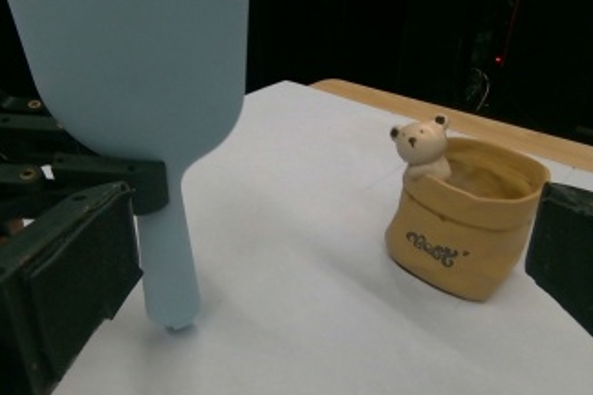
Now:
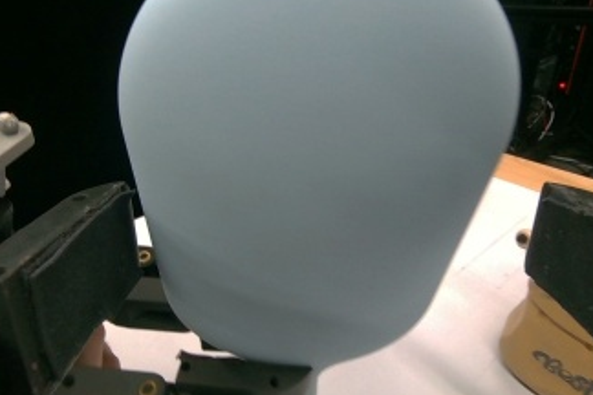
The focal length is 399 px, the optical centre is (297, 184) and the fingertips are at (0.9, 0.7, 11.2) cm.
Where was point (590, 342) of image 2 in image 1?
[444, 213]
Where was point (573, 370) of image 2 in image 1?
[433, 241]
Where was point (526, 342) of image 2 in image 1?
[401, 228]
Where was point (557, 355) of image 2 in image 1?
[422, 232]
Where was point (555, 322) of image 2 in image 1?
[421, 203]
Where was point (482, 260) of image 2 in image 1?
[384, 181]
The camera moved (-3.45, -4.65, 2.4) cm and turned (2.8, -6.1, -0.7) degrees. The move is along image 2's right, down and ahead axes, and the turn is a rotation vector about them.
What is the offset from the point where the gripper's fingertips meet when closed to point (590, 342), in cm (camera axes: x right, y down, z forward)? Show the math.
In image 1: (444, 213)
Lens distortion: small
With the camera's turn undone = (444, 213) rotated by (-2.8, 6.1, 0.7) degrees = (495, 237)
Shift in y = 237 − 342 = -105 px
Pixels from centre = 237 − 184 = 53 px
Depth = (focal length × move down − pixels from centre × move ahead) ÷ shift = (399 × (-4.65) − 53 × 2.4) ÷ (-105) = (-1855.35 − 127.2) ÷ (-105) = -1982.55 ÷ (-105) = 18.9 cm
Right of the camera ≈ 14.0 cm
Down from the camera ≈ 7.7 cm
Offset = (right, down, depth) − fingertips = (14.0, 7.7, 18.9) − (0.9, 0.7, 11.2) = (13.1, 7.0, 7.7) cm
Between the fingers? no
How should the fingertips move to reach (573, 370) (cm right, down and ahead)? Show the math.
In image 1: (433, 241)
Lens distortion: small
With the camera's turn undone = (433, 241) rotated by (-2.8, 6.1, 0.7) degrees = (483, 266)
Shift in y = 266 − 370 = -104 px
Pixels from centre = 266 − 184 = 82 px
Depth = (focal length × move down − pixels from centre × move ahead) ÷ shift = (399 × (-4.65) − 82 × 2.4) ÷ (-104) = (-1855.35 − 196.8) ÷ (-104) = -2052.15 ÷ (-104) = 19.7 cm
Right of the camera ≈ 13.7 cm
Down from the camera ≈ 9.4 cm
Offset = (right, down, depth) − fingertips = (13.7, 9.4, 19.7) − (0.9, 0.7, 11.2) = (12.8, 8.7, 8.5) cm
Between the fingers? no
